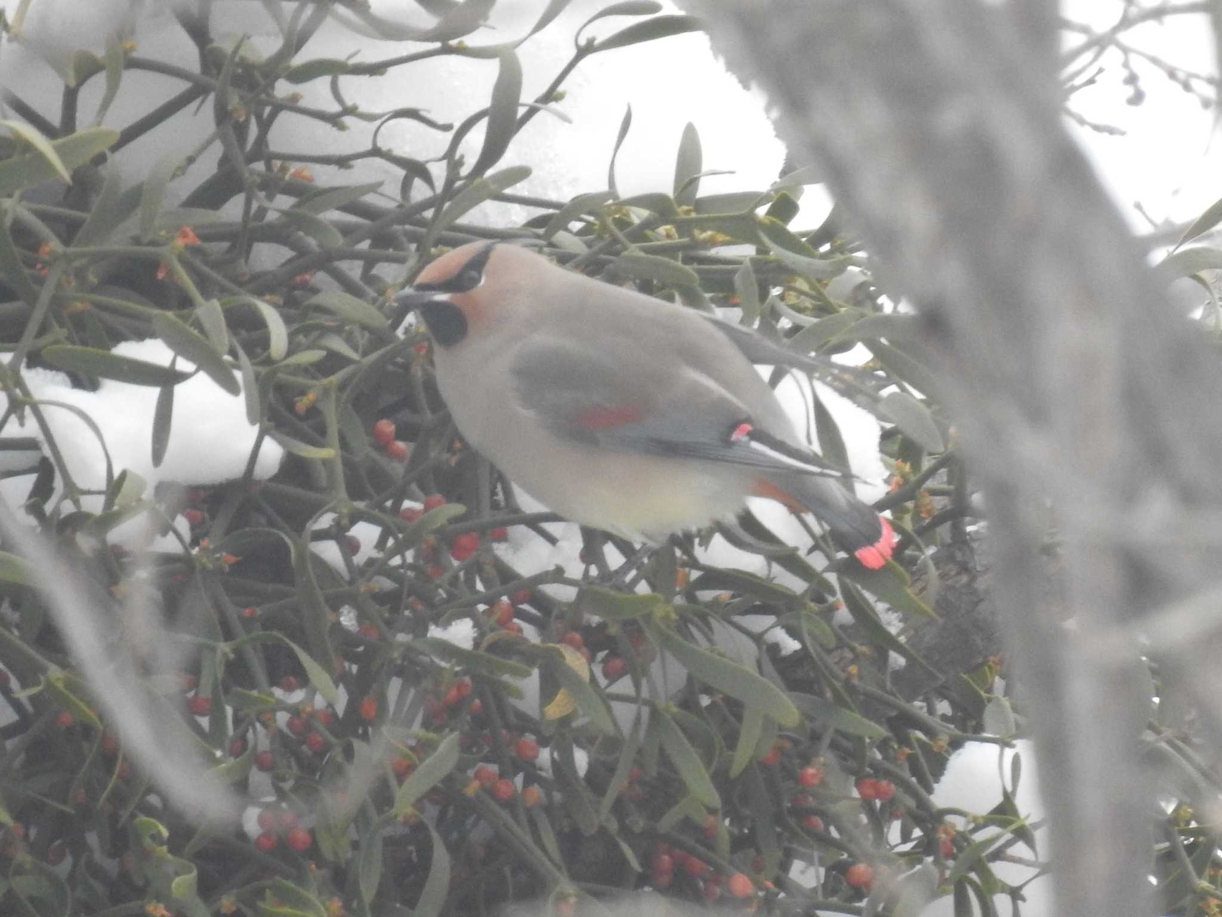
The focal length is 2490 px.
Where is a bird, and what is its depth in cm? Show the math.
Pixel: (621, 401)
Endpoints: (404, 291), (892, 544)
Size in pixels = sqrt((892 - 404)**2 + (544 - 291)**2) = 550 px
Physical size ~ 17.3 cm
Depth = focal length * physical size / size in pixels = 2490 * 17.3 / 550 = 78.3 cm
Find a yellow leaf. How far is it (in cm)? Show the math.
Pixel: (565, 695)
Endpoints: (557, 719), (574, 649)
Size in pixels = sqrt((574 - 557)**2 + (719 - 649)**2) = 72 px
Physical size ~ 2.0 cm
Depth = focal length * physical size / size in pixels = 2490 * 2.0 / 72 = 69.2 cm
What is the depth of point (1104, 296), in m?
0.39
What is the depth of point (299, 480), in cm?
74.0
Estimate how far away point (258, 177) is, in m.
0.74
